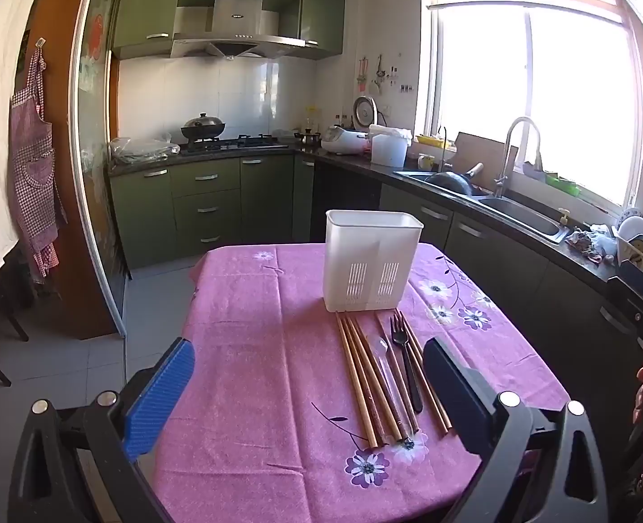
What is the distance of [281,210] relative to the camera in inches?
81.29

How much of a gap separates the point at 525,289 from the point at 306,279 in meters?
0.731

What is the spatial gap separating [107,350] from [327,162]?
163.0 cm

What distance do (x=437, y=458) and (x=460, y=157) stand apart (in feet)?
4.969

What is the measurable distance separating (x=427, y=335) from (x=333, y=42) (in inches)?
90.77

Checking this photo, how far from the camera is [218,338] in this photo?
1.250 feet

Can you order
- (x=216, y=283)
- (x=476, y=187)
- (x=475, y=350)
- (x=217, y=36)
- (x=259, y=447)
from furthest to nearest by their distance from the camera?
(x=217, y=36), (x=476, y=187), (x=216, y=283), (x=475, y=350), (x=259, y=447)

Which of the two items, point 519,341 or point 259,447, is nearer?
point 259,447

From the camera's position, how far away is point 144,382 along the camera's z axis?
72 millimetres

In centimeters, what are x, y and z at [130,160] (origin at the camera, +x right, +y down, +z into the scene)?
(-120.4, -65.1, 136.5)

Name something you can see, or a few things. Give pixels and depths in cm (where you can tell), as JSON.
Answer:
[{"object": "hanging apron", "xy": [34, 167]}, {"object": "wok", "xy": [203, 127], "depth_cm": 158.5}, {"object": "pink floral cloth", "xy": [265, 374], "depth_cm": 33.6}, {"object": "black fork", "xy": [405, 360], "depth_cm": 36.8}, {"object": "clear plastic spoon", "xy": [382, 355]}, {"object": "white slotted utensil holder", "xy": [371, 262], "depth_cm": 41.6}]

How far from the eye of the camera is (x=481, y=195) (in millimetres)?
1122

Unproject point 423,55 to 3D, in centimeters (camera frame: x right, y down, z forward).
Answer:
(69.7, -136.0, 136.0)

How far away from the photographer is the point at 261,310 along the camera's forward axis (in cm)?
45.1

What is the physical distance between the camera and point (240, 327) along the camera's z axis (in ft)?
1.343

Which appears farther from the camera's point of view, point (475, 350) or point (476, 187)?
point (476, 187)

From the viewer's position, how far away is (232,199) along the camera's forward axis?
5.929 ft

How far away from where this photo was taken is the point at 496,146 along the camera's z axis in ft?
3.845
